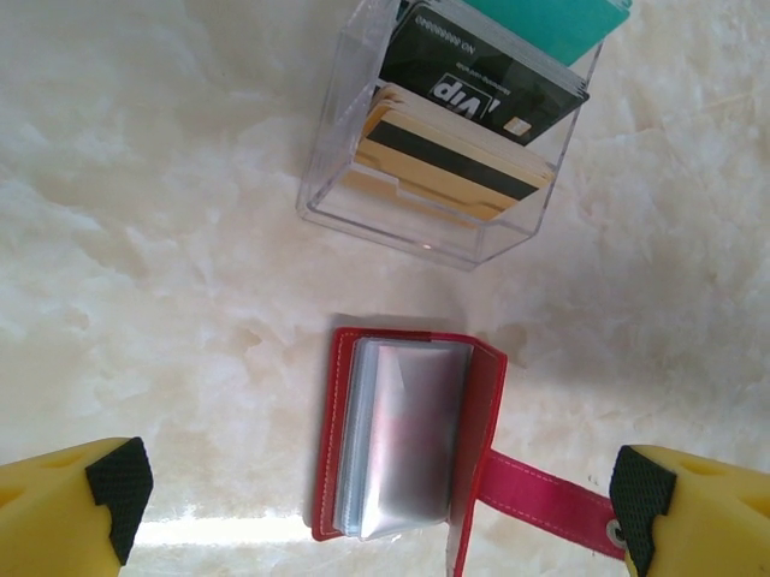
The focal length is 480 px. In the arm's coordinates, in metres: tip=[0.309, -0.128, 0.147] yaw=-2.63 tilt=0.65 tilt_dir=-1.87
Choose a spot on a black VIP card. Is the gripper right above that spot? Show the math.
Black VIP card: at (442, 63)
Going straight down, the gripper lands at: (235, 361)
Gap right in the picture ≈ 0.069 m
Gap up in the picture ≈ 0.124 m
Picture right, in the arm's axes = (cos(yaw), sin(yaw)) = (cos(-2.63), sin(-2.63)) = (-0.872, -0.490)
Picture up, in the arm's axes = (-sin(yaw), cos(yaw)) = (0.490, -0.872)
Move = gap right · picture right + gap up · picture up = 0.069 · (-0.872, -0.490) + 0.124 · (0.490, -0.872) = (0.001, -0.142) m
New position = tip + move = (0.309, -0.128) + (0.001, -0.142) = (0.310, -0.270) m
Length of the move = √(0.001² + (-0.142)²) = 0.142 m
Lined up (within 0.02 m)? 0.142 ≥ 0.02, so no
